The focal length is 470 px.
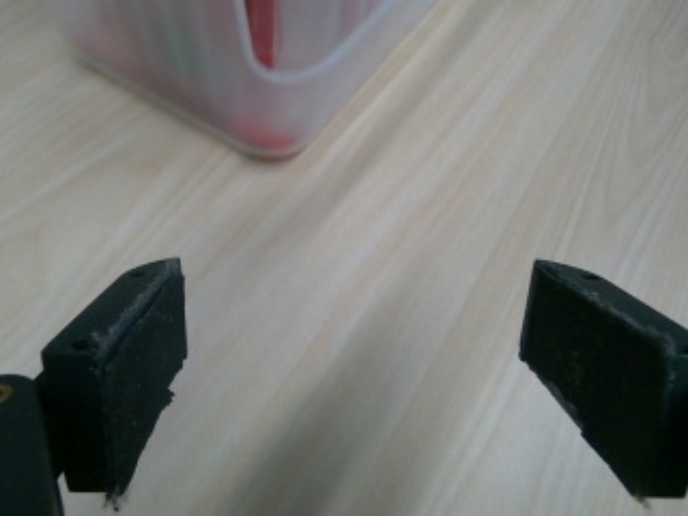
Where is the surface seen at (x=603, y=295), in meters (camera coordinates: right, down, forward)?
(0.038, 0.006, 0.071)

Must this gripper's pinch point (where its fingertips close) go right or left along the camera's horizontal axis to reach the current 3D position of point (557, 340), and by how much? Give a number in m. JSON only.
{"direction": "right", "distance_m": 0.032}

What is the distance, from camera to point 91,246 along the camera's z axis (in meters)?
0.17

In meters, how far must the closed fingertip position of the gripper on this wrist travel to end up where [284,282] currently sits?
0.06

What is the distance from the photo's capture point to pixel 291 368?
6.22 inches

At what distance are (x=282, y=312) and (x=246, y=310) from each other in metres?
0.01

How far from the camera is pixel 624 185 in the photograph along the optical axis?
0.723ft

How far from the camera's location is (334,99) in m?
0.20

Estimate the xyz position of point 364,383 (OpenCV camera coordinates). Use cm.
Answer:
(0.7, 4.3, 15.9)

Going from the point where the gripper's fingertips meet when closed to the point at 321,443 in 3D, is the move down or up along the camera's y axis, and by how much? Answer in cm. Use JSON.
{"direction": "down", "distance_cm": 5.2}

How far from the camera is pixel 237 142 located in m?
0.19

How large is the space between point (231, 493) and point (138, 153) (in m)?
0.14

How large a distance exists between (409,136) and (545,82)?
88 millimetres

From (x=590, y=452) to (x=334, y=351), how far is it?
0.09 m

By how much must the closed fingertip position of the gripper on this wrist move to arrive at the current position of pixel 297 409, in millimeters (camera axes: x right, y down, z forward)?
(-17, 42, 38)

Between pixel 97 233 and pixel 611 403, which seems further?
pixel 97 233

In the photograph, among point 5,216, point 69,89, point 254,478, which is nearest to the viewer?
point 254,478

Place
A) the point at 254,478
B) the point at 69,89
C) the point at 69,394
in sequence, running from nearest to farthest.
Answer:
the point at 69,394 → the point at 254,478 → the point at 69,89

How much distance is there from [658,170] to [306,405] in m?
0.20

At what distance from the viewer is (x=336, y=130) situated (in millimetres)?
214

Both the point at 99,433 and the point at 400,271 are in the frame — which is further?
the point at 400,271

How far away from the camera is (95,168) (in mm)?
186

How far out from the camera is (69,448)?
0.06m

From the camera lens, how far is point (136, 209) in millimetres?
179

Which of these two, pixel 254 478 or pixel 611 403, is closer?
pixel 611 403

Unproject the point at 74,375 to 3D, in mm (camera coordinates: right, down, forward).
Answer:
(-37, 16, 62)

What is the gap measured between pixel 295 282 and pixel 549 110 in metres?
0.16
